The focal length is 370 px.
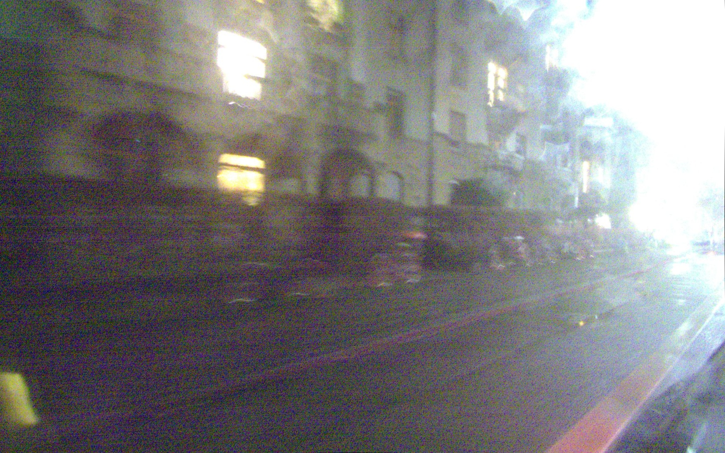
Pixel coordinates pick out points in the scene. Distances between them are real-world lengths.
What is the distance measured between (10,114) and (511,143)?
23.3 m

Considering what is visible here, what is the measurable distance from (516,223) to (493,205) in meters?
1.56

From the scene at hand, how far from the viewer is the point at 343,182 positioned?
14621mm

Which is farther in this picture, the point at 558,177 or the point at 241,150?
the point at 558,177

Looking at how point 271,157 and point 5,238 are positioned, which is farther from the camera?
point 271,157

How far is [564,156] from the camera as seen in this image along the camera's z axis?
28898 mm

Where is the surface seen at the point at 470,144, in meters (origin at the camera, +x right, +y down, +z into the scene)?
(6.40, -4.25, 21.24)

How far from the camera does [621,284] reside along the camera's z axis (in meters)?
9.97

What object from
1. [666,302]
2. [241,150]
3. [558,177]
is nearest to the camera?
[666,302]

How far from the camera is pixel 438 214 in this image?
12111 mm

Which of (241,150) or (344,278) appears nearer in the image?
(344,278)

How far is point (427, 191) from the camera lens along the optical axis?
18.8m

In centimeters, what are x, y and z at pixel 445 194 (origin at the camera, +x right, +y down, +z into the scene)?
(461, -141, 1977)

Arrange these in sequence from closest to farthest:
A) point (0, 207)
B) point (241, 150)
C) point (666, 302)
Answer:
point (0, 207) → point (666, 302) → point (241, 150)

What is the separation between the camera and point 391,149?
56.0 ft

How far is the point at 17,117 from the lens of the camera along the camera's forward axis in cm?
890

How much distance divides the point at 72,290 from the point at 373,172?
10.3 meters

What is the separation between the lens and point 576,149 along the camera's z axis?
3103 cm

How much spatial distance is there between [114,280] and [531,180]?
2594 centimetres

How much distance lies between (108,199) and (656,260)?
63.6 feet

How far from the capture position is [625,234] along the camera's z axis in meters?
23.7

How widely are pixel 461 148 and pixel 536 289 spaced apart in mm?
13928

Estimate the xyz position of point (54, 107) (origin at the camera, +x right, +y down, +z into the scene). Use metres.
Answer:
(-6.29, -2.28, 7.78)
